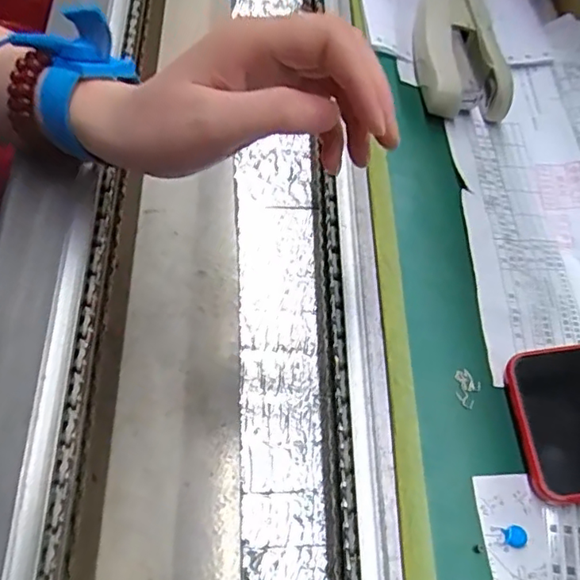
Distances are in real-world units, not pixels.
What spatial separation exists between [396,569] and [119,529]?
18.8 centimetres

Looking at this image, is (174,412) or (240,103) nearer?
(240,103)

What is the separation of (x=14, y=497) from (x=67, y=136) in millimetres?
170

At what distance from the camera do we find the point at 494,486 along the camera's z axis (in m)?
0.259

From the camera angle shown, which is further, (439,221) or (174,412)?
(174,412)

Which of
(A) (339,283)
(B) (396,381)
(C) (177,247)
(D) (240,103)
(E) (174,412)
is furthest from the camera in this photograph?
(C) (177,247)

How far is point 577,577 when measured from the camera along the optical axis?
0.786 ft

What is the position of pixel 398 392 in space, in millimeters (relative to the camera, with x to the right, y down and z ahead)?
(52, 50, 268)

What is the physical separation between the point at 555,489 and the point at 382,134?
0.176m

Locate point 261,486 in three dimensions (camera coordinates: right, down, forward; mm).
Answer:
(-18, 126, 355)

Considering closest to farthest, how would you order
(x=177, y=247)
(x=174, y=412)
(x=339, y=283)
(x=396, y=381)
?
(x=396, y=381) → (x=339, y=283) → (x=174, y=412) → (x=177, y=247)

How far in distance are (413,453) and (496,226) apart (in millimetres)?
157

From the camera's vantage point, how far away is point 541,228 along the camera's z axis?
1.123ft

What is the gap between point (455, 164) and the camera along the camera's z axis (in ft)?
1.195

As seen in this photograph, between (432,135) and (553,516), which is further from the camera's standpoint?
(432,135)

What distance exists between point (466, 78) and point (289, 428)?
0.257m

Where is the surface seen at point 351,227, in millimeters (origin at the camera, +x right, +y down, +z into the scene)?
(36, -36, 335)

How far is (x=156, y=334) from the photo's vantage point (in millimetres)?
412

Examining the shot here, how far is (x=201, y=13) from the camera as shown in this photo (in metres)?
0.597

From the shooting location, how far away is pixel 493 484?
260 mm

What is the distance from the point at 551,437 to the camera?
25.8cm

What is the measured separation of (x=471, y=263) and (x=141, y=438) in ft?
0.772

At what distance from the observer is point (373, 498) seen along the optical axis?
25.6cm
